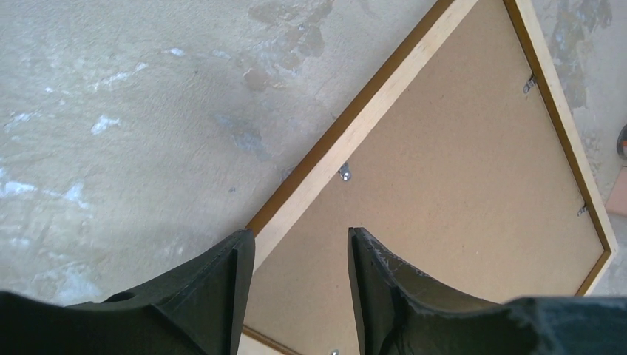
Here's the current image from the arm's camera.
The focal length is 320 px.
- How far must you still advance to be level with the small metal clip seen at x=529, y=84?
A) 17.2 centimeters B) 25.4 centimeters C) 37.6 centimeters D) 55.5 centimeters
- A
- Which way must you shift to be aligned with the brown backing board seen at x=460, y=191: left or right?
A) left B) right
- B
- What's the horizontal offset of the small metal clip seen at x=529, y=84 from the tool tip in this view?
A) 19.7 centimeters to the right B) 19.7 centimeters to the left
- A
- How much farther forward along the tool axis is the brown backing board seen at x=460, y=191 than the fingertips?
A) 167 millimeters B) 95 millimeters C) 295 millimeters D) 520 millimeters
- B
